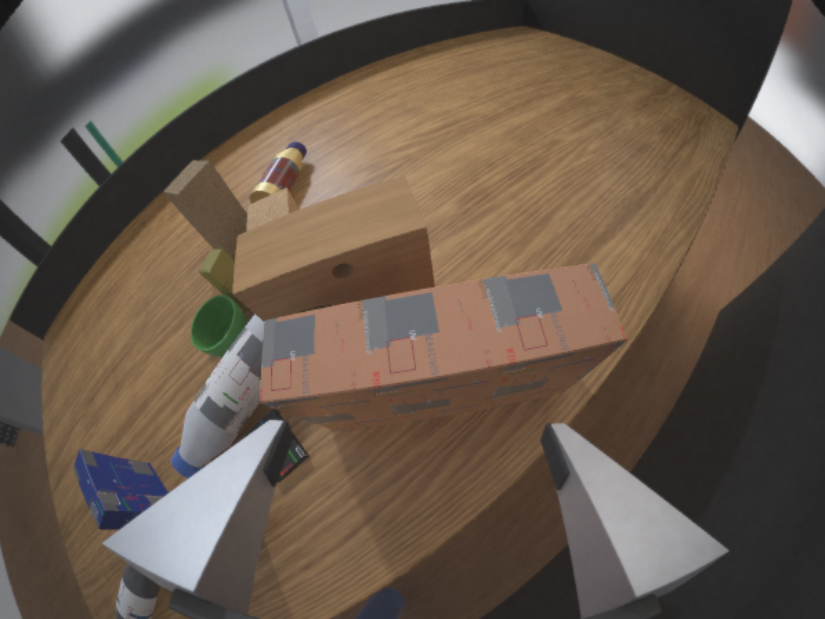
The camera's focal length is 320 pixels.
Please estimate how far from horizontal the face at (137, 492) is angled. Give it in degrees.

90

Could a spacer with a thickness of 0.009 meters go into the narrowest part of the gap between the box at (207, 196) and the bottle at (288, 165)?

Yes.

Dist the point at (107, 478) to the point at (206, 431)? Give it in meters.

0.122

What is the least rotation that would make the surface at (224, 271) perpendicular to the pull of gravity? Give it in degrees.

90

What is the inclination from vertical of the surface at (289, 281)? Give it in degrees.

1

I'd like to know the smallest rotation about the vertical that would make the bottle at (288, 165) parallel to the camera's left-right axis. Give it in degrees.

81

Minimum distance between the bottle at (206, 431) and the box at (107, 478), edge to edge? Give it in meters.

0.054

